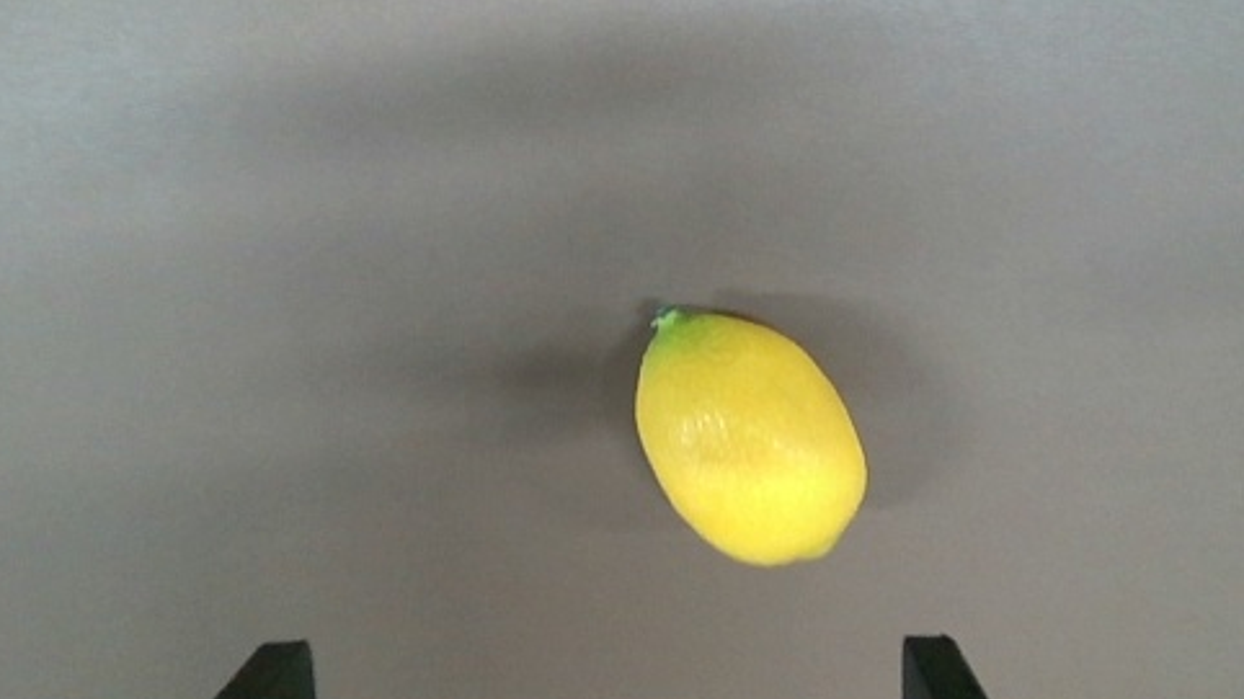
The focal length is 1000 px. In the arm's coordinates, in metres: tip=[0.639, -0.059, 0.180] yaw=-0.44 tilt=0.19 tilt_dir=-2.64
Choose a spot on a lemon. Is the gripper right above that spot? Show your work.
Lemon: at (749, 437)
Where the gripper would land: (690, 354)
Gap right in the picture ≈ 0.019 m
Gap up in the picture ≈ -0.021 m
Picture right, in the arm's axes = (cos(yaw), sin(yaw)) = (cos(-0.44), sin(-0.44)) = (0.905, -0.426)
Picture up, in the arm's axes = (-sin(yaw), cos(yaw)) = (0.426, 0.905)
Move = gap right × picture right + gap up × picture up = 0.019 × (0.905, -0.426) + (-0.021) × (0.426, 0.905) = (0.008, -0.027) m
New position = tip + move = (0.639, -0.059) + (0.008, -0.027) = (0.647, -0.086) m
Distance to move = √(0.008² + (-0.027)²) = 0.028 m
Lined up (within 0.02 m)? 0.028 ≥ 0.02, so no
